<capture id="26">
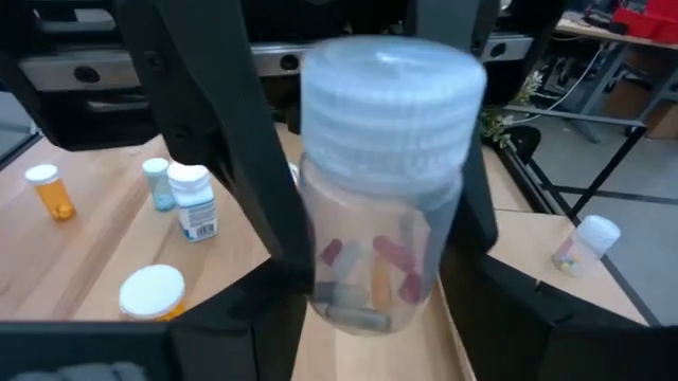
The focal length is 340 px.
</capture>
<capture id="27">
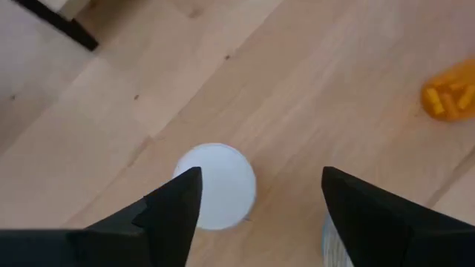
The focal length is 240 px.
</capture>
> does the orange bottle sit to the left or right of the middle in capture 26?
left
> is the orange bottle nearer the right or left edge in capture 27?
right
